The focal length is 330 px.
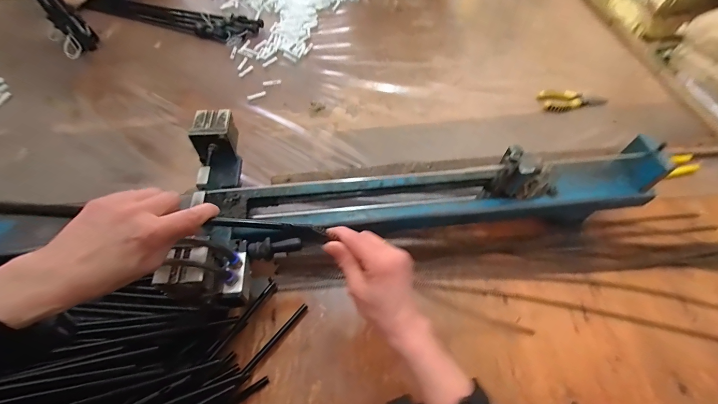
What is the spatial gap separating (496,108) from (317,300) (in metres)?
0.601

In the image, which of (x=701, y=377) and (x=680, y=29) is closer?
(x=701, y=377)

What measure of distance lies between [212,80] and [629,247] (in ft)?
3.238

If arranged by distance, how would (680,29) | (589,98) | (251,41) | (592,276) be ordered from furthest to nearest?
(680,29) → (251,41) → (589,98) → (592,276)

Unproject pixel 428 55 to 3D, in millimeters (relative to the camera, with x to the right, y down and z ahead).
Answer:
(188, -395, 880)

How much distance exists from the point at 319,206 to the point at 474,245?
0.270 metres

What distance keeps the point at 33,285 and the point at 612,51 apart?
1.184 meters

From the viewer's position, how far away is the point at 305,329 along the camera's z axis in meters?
0.476

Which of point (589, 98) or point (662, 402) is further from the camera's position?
point (589, 98)

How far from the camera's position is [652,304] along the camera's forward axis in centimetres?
50.3

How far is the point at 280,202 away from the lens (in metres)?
0.515

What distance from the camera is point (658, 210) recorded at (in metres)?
0.611

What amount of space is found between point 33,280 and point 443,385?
1.168ft

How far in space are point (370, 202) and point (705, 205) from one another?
0.636 m

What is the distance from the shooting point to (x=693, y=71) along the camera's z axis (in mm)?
1293

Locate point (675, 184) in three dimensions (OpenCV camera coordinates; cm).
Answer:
(62.9, -3.4, 64.6)

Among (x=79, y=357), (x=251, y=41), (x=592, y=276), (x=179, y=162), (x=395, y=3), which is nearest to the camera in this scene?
(x=79, y=357)

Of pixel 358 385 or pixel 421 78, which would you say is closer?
pixel 358 385

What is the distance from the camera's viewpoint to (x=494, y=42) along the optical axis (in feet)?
2.992

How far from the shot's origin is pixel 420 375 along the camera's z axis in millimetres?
316

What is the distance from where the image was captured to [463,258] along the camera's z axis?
1.789 ft

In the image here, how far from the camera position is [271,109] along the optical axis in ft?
2.410

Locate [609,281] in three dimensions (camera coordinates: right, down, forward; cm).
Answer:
(40.2, 12.8, 52.2)
